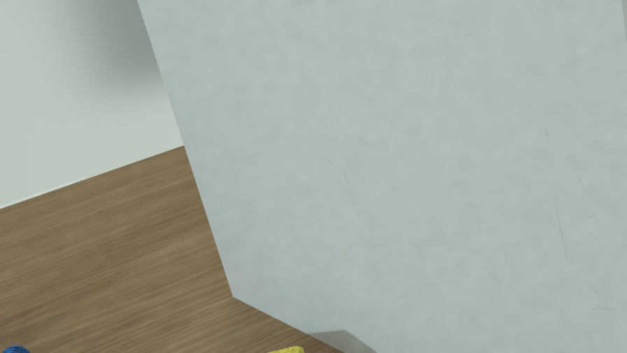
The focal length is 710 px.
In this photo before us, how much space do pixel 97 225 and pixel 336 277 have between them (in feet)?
1.58

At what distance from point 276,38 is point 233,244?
0.18 m

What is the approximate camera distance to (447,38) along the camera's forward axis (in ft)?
0.83

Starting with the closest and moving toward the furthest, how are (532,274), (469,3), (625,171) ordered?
(625,171) < (469,3) < (532,274)

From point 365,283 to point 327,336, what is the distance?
74mm

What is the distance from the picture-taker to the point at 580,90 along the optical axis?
218mm

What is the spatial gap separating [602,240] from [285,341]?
0.25m

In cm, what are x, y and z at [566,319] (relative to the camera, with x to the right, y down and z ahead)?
(9.2, 5.2, 25.9)

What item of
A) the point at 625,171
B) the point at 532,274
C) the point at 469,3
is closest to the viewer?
the point at 625,171

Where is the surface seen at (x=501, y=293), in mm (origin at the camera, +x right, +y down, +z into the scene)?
(75, 46, 282)

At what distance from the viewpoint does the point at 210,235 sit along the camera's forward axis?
66.4 cm

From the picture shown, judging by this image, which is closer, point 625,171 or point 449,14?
point 625,171

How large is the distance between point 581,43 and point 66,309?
1.610 ft

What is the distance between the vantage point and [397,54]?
27.9cm

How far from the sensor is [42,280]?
2.188 feet

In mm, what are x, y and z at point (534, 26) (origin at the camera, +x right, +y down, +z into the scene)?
(69, -47, 222)

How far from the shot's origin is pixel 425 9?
0.26 m

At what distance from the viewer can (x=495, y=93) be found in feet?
0.81

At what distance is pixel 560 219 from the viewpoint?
0.798 ft

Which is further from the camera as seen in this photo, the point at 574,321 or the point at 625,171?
the point at 574,321

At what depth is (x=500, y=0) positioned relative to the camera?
229mm

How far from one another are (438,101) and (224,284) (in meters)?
0.32

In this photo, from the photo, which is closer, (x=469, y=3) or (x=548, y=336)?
(x=469, y=3)
